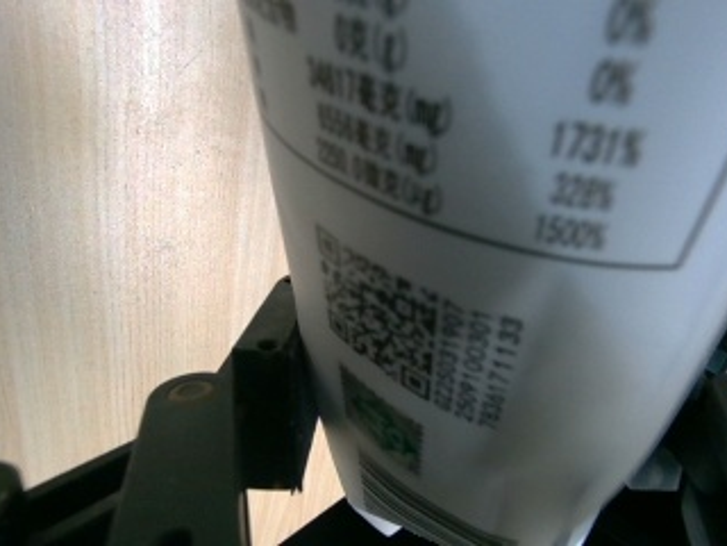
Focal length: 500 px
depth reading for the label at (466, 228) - 0.046 m
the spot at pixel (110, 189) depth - 0.166 m
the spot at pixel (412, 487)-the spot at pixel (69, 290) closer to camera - the spot at pixel (412, 487)
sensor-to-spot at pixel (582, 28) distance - 0.034 m
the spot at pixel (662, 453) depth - 0.074 m
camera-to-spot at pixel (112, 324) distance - 0.187 m
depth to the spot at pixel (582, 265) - 0.045 m
